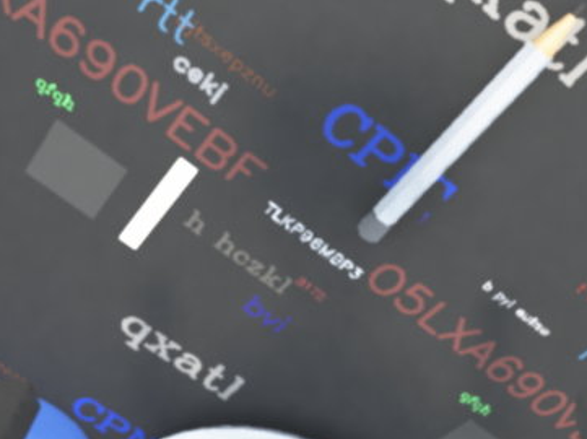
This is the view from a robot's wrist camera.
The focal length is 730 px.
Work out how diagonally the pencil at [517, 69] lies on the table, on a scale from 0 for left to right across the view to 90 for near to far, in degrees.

57

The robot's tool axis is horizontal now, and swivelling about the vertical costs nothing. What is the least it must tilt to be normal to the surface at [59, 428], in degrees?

6

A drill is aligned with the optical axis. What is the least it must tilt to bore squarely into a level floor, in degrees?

36

